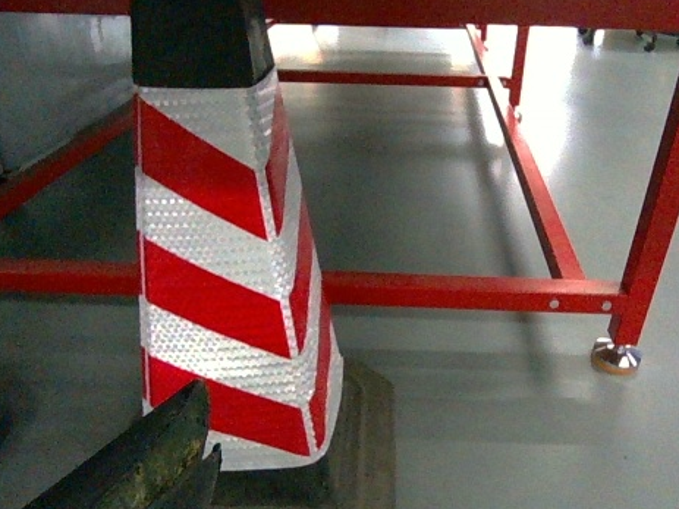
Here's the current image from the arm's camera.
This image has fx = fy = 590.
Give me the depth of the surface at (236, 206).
~0.536 metres
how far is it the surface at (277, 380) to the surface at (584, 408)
~0.485 metres
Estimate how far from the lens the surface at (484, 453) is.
~0.771 metres
